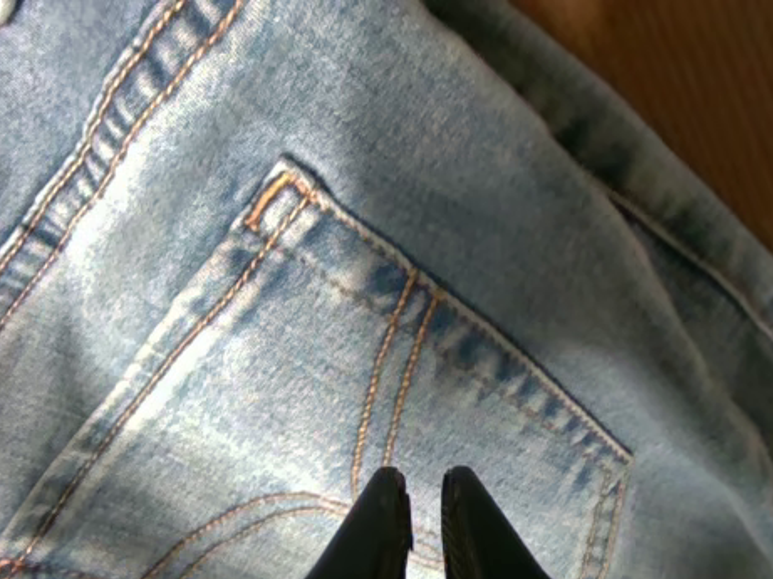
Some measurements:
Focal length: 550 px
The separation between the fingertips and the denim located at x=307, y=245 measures 0.050 meters.
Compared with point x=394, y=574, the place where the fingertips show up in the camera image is higher.
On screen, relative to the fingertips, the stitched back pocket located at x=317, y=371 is higher.
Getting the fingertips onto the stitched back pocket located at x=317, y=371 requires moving 0.022 meters left, 0.007 meters up and 0.028 meters forward.
